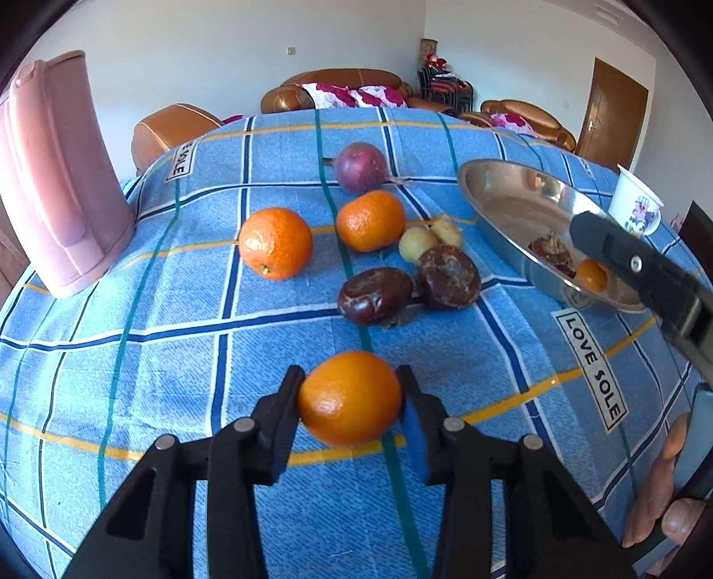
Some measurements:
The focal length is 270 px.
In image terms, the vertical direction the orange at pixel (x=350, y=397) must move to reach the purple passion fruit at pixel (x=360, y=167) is up.
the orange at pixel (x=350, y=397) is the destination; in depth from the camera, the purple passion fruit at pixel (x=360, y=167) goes closer
